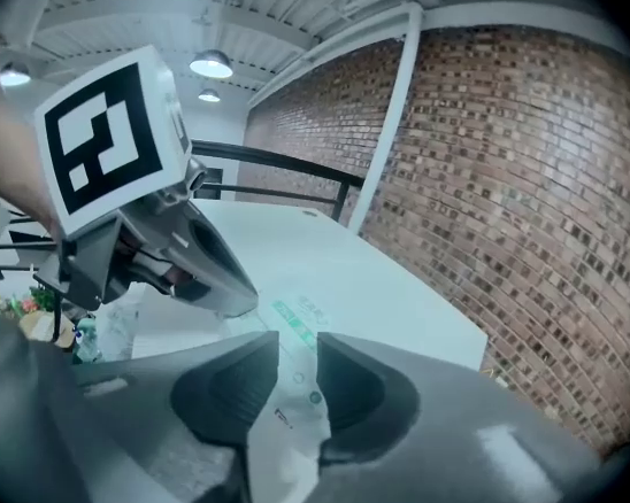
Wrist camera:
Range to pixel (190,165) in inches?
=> approx. 3.5 in
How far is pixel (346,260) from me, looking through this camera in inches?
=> approx. 18.2 in
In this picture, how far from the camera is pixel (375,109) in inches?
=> approx. 45.4 in
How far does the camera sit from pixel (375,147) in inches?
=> approx. 48.1 in
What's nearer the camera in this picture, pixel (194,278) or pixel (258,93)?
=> pixel (194,278)
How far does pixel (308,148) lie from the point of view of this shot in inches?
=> approx. 75.3 in
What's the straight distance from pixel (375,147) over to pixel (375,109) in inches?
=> approx. 13.5 in
